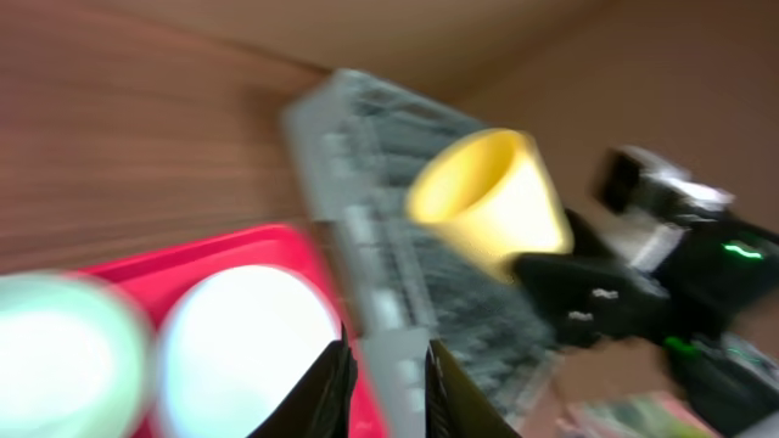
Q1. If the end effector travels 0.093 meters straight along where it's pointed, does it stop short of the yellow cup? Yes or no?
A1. Yes.

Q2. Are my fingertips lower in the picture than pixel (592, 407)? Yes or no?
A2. No.

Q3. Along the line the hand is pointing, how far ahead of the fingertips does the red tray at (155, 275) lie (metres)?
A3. 0.198 meters.

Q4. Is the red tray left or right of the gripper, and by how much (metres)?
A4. Left: 0.193 meters.

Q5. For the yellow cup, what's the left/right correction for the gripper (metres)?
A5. Right: 0.057 meters.

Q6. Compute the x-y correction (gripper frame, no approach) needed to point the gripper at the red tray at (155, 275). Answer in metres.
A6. Left: 0.193 meters, then down: 0.110 meters.

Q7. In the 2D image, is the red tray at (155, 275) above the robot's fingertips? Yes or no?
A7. Yes.

